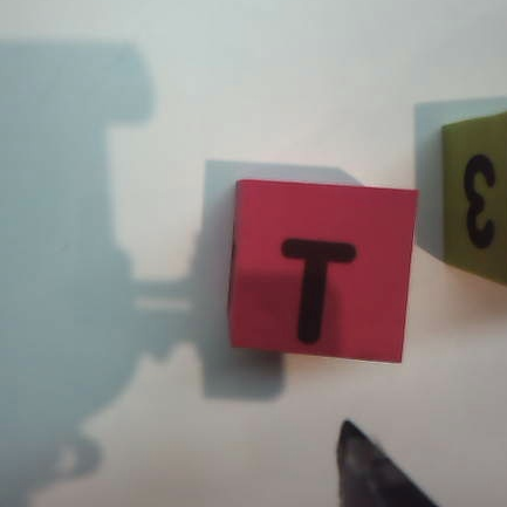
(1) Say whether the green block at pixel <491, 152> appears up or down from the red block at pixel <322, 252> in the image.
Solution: up
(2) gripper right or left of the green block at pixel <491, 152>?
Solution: left
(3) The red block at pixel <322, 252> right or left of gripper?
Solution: right
